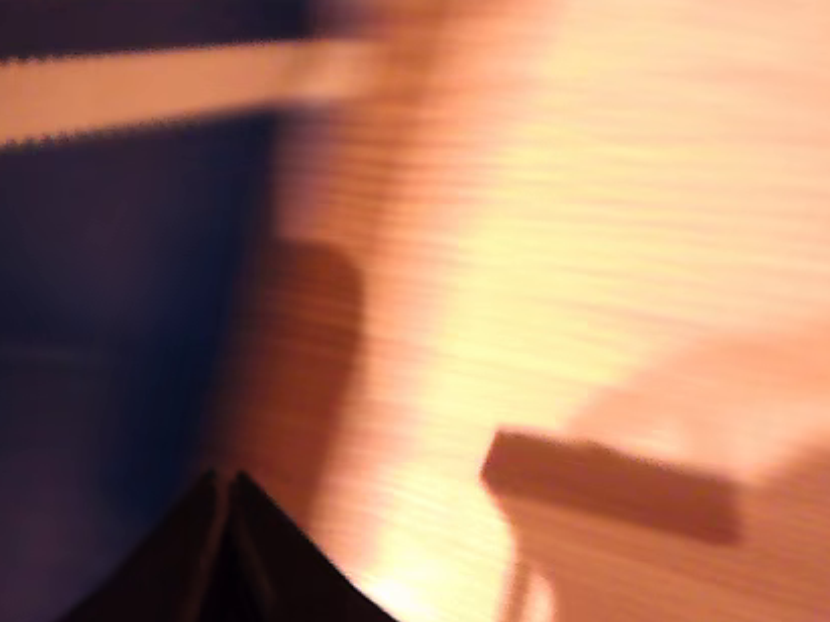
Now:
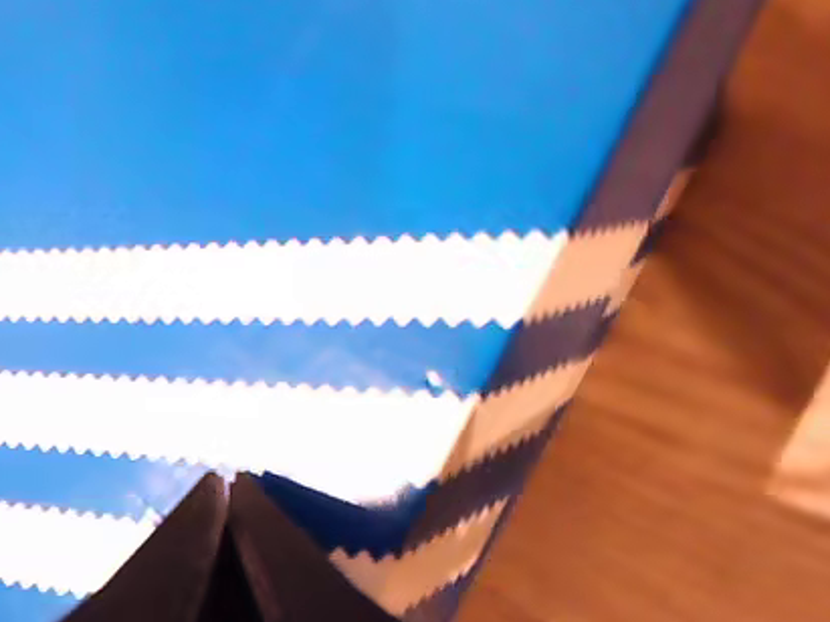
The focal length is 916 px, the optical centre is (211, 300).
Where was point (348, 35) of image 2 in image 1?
out of view
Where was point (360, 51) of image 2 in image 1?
out of view
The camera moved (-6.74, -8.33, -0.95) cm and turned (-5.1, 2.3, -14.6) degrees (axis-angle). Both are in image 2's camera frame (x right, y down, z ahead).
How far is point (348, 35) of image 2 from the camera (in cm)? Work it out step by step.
In image 1: out of view, so can't triangulate
Estimated depth ≈ 14.5 cm
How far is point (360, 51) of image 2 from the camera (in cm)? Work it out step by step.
In image 1: out of view, so can't triangulate
Estimated depth ≈ 14.4 cm
